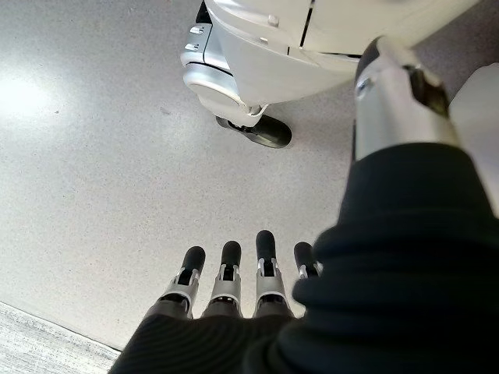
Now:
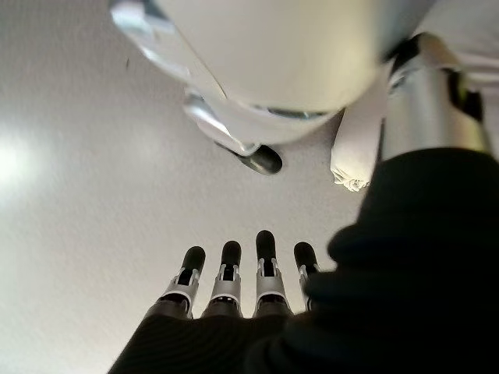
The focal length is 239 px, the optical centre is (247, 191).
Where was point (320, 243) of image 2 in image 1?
hidden
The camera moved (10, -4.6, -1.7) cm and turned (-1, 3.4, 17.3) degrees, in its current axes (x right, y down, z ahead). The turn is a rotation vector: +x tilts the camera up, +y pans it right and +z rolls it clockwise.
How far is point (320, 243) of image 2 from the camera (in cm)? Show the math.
Same point in image 1: hidden, so can't triangulate
Depth: about 61.4 cm
